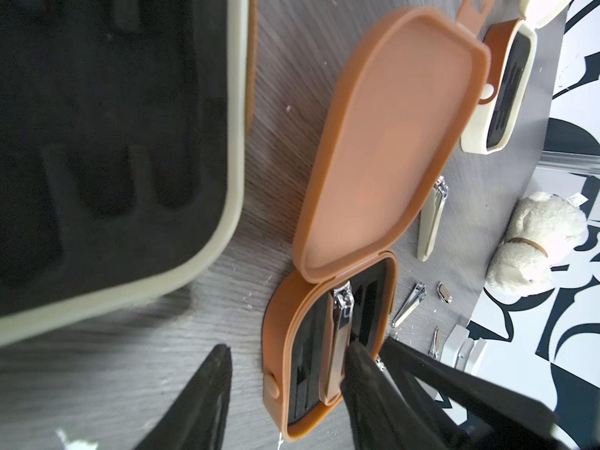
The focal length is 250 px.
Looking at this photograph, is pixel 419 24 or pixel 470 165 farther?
pixel 470 165

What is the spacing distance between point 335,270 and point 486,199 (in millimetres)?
408

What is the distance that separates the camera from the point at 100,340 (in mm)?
80

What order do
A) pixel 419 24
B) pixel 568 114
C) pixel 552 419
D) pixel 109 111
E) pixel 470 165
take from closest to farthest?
pixel 109 111 < pixel 419 24 < pixel 552 419 < pixel 470 165 < pixel 568 114

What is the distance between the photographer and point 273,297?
131 mm

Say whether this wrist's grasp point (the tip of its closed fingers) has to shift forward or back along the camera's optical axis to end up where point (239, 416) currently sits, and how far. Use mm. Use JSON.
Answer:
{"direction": "forward", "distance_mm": 47}

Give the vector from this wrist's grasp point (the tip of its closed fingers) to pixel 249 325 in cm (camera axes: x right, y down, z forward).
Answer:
(-1.9, 0.0, 3.2)

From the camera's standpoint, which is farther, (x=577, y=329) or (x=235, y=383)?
(x=577, y=329)

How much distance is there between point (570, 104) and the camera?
598 mm

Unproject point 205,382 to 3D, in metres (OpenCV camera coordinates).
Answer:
(-0.028, 0.043, 0.072)

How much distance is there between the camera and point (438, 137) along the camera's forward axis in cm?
13.2

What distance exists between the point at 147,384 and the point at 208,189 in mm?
79

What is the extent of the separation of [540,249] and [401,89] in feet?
2.313

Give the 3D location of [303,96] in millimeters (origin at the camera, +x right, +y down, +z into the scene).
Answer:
(1, -52, 109)

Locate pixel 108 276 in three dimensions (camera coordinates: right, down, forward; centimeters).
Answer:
(-5.1, 1.3, 6.3)

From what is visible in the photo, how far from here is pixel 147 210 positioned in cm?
6.6

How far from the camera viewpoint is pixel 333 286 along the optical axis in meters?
0.132

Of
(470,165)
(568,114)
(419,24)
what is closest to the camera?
(419,24)

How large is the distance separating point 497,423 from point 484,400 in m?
0.012

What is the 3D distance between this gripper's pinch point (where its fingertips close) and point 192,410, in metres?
0.039

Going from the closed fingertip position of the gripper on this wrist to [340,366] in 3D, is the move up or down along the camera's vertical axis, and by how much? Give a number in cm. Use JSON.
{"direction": "down", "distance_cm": 3.6}

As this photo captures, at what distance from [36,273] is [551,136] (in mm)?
975

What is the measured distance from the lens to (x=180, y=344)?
0.102 m

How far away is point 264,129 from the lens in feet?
0.329

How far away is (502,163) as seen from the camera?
1.391ft

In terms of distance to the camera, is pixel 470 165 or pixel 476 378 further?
pixel 470 165

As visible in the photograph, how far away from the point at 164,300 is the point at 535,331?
2.851ft
